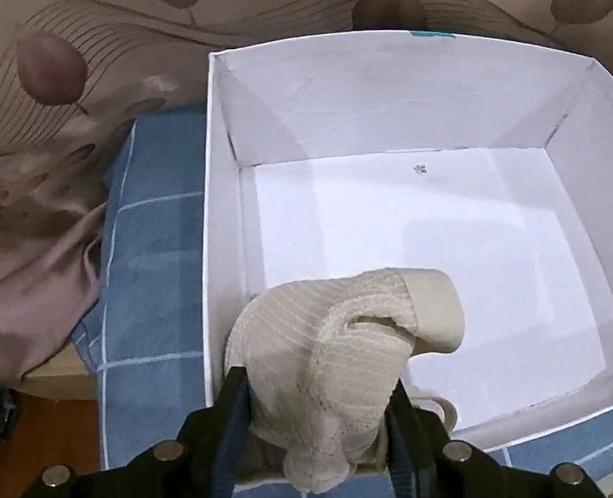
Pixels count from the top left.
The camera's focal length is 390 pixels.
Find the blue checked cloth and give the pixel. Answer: (155, 281)
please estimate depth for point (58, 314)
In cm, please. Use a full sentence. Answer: Along the camera's viewing axis, point (58, 314) is 46.7 centimetres out.
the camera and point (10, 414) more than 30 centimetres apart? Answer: Yes.
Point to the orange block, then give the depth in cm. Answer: I can't answer that: there isn't an orange block in the photo.
